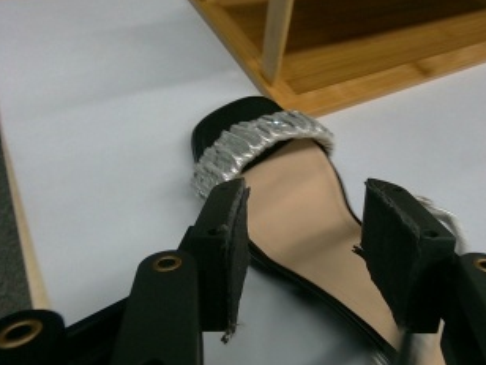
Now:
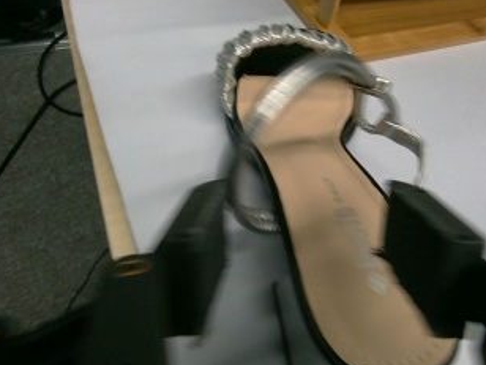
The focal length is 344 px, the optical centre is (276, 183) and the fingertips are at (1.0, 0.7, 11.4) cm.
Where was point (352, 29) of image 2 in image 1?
[299, 82]
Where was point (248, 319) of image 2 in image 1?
out of view
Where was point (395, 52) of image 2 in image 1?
[342, 105]
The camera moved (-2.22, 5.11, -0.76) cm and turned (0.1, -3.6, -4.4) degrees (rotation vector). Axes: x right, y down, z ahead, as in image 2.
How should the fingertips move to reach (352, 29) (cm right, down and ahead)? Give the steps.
Same point in image 1: (299, 82)
Lens distortion: small
Corrected for the turn = (299, 82) rotated by (-0.1, 3.6, 4.4) degrees = (329, 85)
Parallax in y = 85 - 29 = 56 px
Pixels from centre = 85 - 183 = -98 px
Depth = (focal length * move down - pixels from centre * move ahead) / parallax = (344 * 5.11 - (-98) * (-0.76)) / 56 = (1757.84 - 74.48) / 56 = 1683.36 / 56 = 30.1 cm
Right of the camera = (x - centre x) * depth / focal length = (352 - 276) * 30.1 / 344 = 6.6 cm
Down from the camera = (y - centre y) * depth / focal length = (29 - 183) * 30.1 / 344 = -13.5 cm
From the fingertips = (right, down, depth) - fingertips = (6.6, -13.5, 30.1) - (1.0, 0.7, 11.4) = (5.6, -14.2, 18.7) cm
Would closing now pinch that exact spot? no
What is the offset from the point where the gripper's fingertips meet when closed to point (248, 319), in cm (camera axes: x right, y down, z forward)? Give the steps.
Same point in image 1: out of view, so can't triangulate
Depth by eye: about 16.1 cm
Right of the camera = (x - centre x) * depth / focal length = (248 - 276) * 16.1 / 344 = -1.3 cm
Down from the camera = (y - centre y) * depth / focal length = (319 - 183) * 16.1 / 344 = 6.4 cm
From the fingertips = (right, down, depth) - fingertips = (-1.3, 6.4, 16.1) - (1.0, 0.7, 11.4) = (-2.3, 5.7, 4.7) cm
Would closing now pinch that exact spot? no
